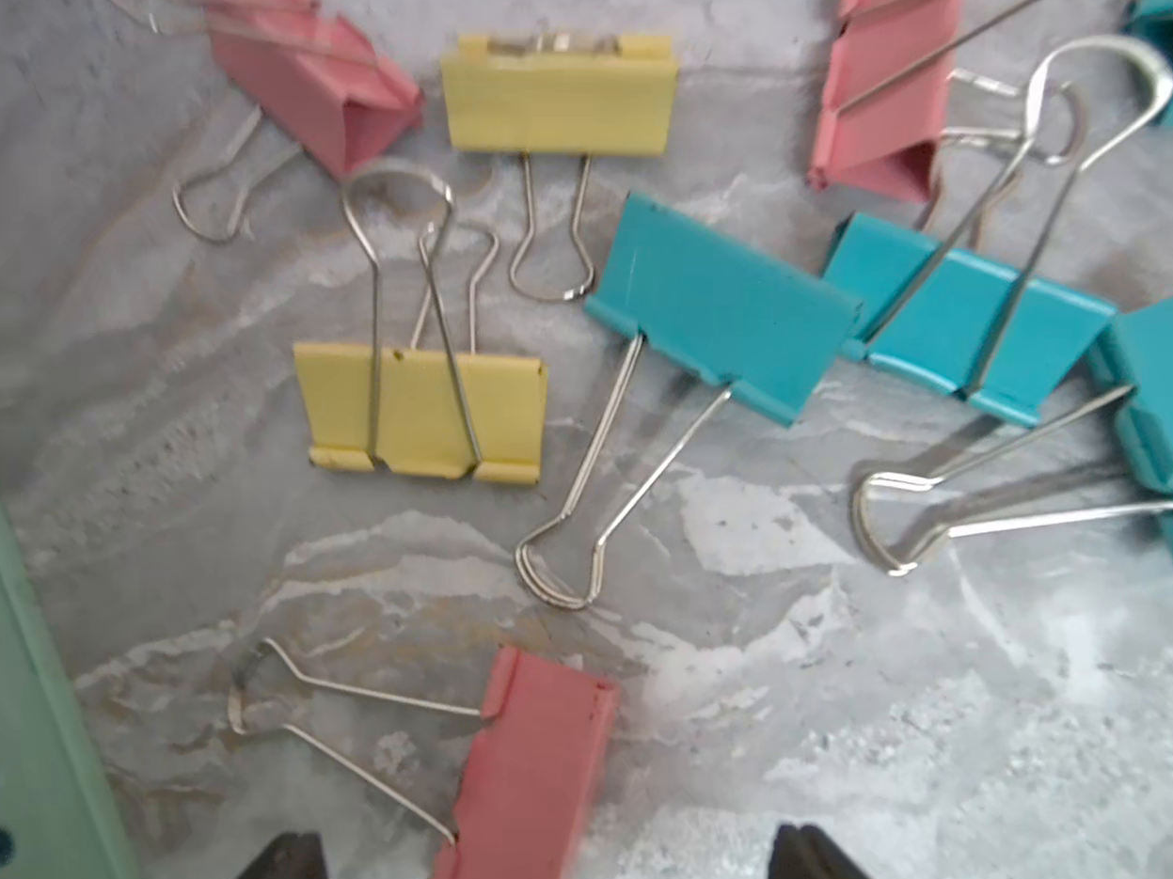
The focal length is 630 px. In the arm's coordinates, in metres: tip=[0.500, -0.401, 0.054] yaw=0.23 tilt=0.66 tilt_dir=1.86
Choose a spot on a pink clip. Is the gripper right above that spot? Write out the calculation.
Pink clip: pixel (518, 795)
Where the gripper would land: (552, 810)
Error right in the picture: about -0.007 m
Error up in the picture: about 0.002 m
Picture right, in the arm's axes = (cos(yaw), sin(yaw)) = (cos(0.23), sin(0.23)) = (0.974, 0.228)
Picture up, in the arm's axes = (-sin(yaw), cos(yaw)) = (-0.228, 0.974)
Move = error right * picture right + error up * picture up = -0.007 * (0.974, 0.228) + 0.002 * (-0.228, 0.974) = (-0.007, 0.000) m
Target = tip + move = (0.500, -0.401) + (-0.007, 0.000) = (0.493, -0.401) m
Distance to move = sqrt((-0.007)^2 + 0.000^2) = 0.007 m
Lined up (within 0.02 m)? 0.007 < 0.02, so yes
